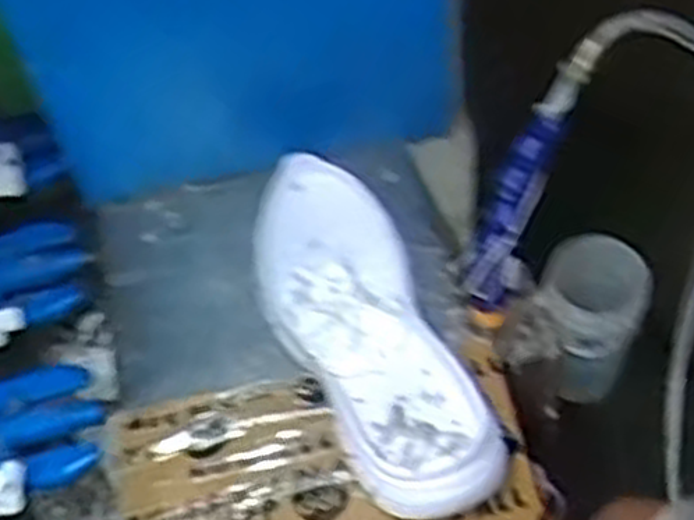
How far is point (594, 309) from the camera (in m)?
0.80
